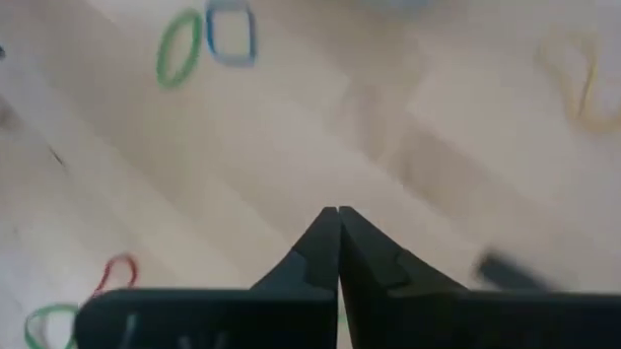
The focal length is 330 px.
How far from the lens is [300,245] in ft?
0.246

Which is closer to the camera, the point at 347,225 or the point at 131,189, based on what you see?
the point at 347,225

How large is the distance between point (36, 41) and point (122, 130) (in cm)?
15.9

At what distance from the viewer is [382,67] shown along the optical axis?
27.2 centimetres

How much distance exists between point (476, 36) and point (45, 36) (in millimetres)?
432

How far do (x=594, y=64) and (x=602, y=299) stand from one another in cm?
28.2

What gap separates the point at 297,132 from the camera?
0.282 meters

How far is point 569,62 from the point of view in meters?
0.243

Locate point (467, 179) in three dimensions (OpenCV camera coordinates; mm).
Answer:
(119, 3, 251)

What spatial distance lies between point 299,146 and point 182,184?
116mm

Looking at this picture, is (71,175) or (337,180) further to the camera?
(71,175)

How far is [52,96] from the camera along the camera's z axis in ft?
1.118

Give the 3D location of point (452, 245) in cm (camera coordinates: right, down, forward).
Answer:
(10.6, 5.3, 25.0)

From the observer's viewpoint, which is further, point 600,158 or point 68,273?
point 68,273

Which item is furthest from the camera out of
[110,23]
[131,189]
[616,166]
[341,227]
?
[110,23]

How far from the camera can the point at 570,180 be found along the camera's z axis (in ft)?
0.777

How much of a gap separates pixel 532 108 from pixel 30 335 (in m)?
0.496

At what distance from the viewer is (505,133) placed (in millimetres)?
248

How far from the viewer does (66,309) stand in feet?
1.034

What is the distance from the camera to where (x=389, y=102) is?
0.268 m

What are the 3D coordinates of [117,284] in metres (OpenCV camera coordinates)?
(-0.182, 0.104, 0.306)

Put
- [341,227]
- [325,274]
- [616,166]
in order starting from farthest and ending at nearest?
[616,166] > [341,227] > [325,274]

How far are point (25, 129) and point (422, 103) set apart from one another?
0.403m
